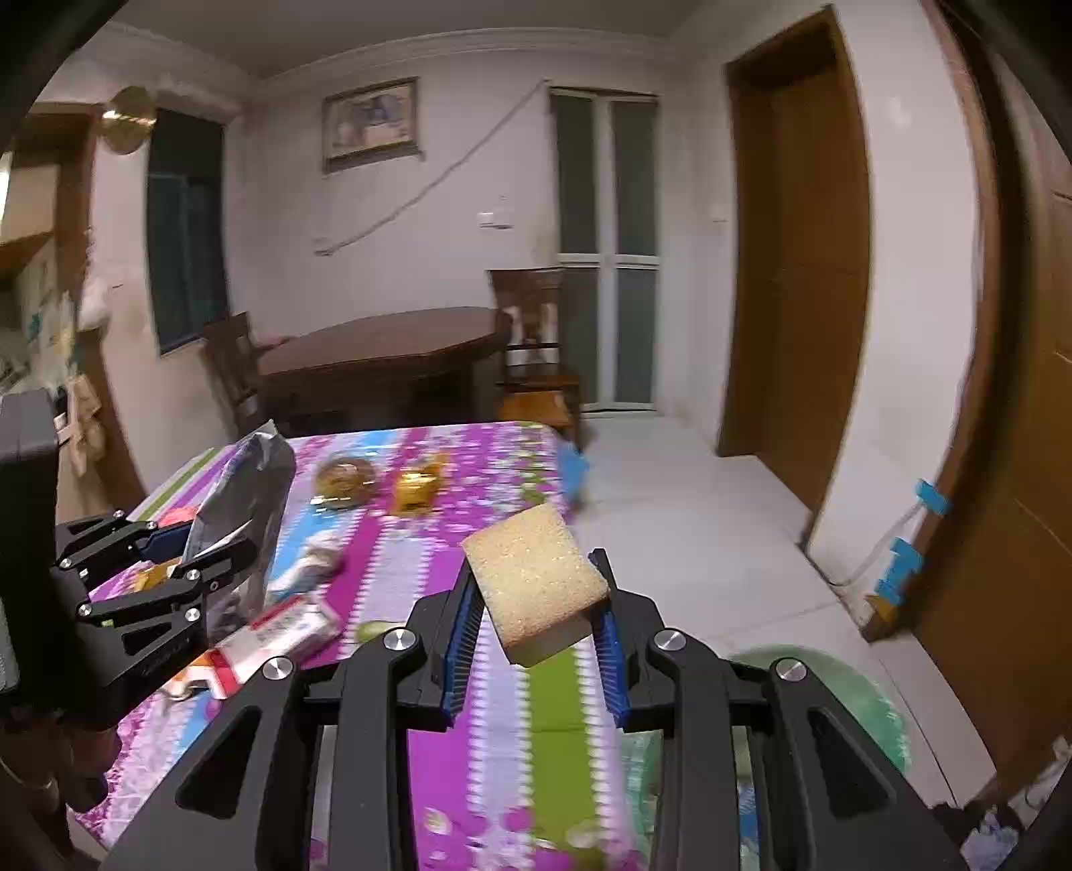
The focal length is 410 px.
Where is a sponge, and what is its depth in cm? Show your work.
Location: (537, 577)
Edge pixels: (485, 608), (589, 561)
Size in the image = √((589 − 485)² + (608 − 561)²) = 114 px
True size ≈ 2.8 cm
Distance = focal length × true size ÷ size in the image = 410 × 2.8 ÷ 114 = 10.1 cm
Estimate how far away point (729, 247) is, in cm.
179.2
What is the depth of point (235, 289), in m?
2.033
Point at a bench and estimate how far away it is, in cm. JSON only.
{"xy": [470, 771], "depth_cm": 21.8}
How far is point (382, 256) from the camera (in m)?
2.141
